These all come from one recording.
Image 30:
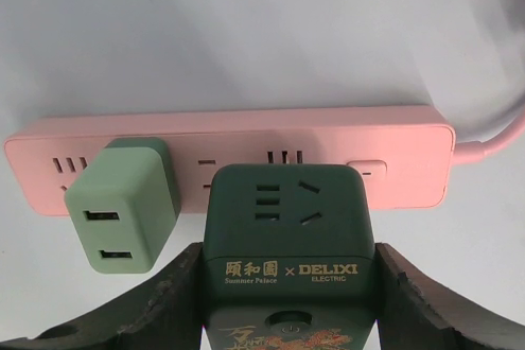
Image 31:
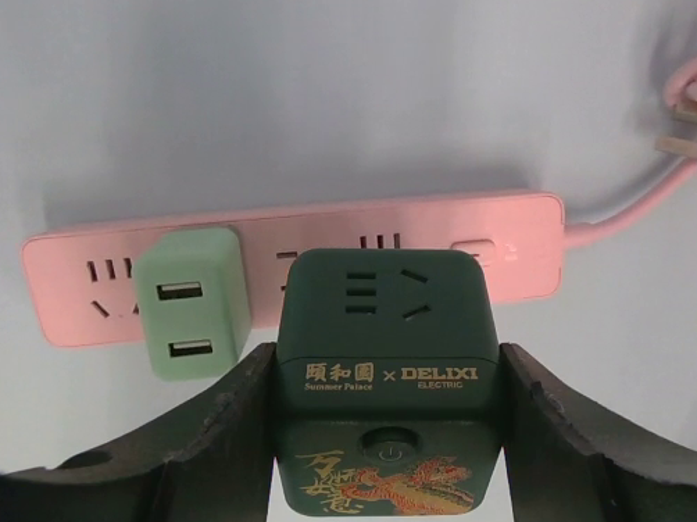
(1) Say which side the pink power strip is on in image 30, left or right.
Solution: right
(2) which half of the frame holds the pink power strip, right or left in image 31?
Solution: left
